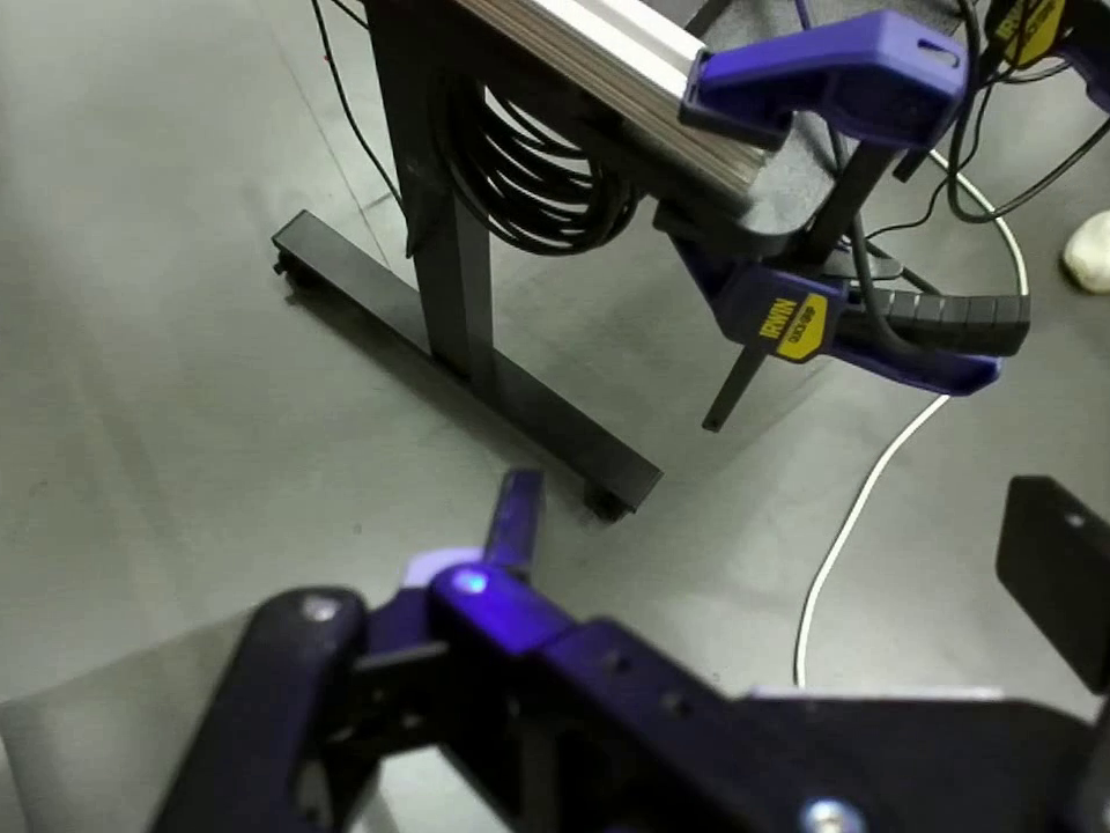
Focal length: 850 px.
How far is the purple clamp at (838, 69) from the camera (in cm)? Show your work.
Physical span ≈ 7.3 cm
Endpoints: (726, 50), (966, 92)
Span in pixels = sqrt((966 - 726)^2 + (92 - 50)^2) = 244 px
Distance = focal length * physical span / span in pixels = 850 * 7.3 / 244 = 25.4 cm
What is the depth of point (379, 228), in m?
1.165
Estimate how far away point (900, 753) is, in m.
0.088
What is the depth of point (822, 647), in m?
1.078
